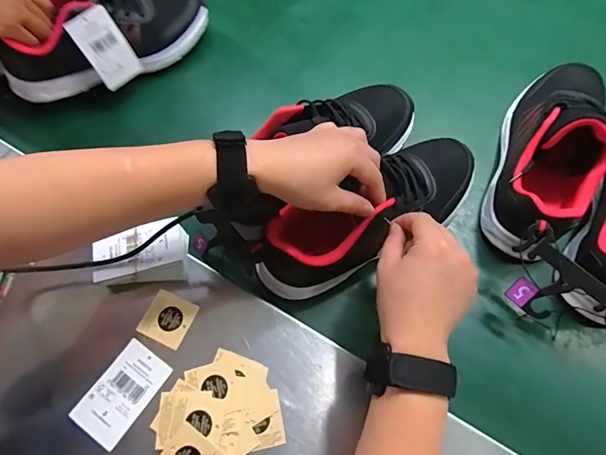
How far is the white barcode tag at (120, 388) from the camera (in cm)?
36.3
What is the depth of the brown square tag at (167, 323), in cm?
39.1
